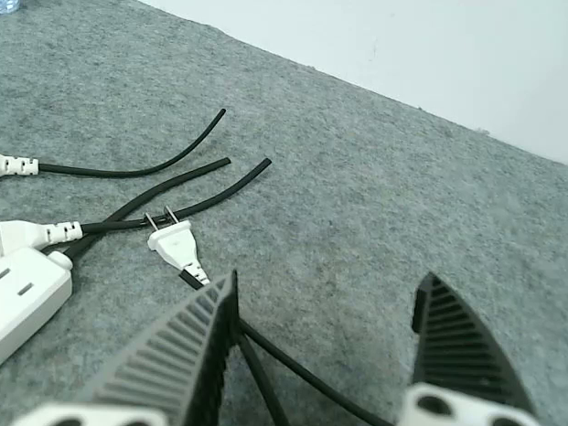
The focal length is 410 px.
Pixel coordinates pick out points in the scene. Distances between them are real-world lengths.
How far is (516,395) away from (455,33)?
0.343 metres

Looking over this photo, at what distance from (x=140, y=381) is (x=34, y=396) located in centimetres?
9.1

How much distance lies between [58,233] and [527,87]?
37.4 cm

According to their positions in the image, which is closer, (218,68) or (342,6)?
(218,68)

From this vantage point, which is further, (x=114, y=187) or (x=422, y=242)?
(x=422, y=242)

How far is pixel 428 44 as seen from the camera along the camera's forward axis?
35.8cm

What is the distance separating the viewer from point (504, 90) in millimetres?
363

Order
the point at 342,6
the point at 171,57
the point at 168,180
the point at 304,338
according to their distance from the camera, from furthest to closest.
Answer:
the point at 342,6 > the point at 171,57 > the point at 168,180 > the point at 304,338

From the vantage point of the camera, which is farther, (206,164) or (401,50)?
(401,50)

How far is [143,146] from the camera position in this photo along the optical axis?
0.231m

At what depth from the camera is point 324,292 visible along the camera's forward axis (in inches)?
8.30

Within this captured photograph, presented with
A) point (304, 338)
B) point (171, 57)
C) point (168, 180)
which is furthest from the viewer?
point (171, 57)

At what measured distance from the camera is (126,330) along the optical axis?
169 millimetres

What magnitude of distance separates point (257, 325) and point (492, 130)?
310 millimetres

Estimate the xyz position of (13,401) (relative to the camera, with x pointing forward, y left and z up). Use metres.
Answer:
(0.142, 0.094, -0.066)

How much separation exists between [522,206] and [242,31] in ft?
0.913

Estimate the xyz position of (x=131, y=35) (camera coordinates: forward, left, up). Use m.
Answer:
(0.290, 0.107, 0.125)

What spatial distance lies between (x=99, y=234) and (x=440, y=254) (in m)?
0.193

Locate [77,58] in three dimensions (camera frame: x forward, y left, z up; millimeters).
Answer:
(258, 129, 96)

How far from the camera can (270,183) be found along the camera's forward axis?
9.69 inches

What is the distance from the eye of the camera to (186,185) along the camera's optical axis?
226mm

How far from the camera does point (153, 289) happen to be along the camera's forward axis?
18.3 cm

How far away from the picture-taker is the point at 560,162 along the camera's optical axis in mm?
386
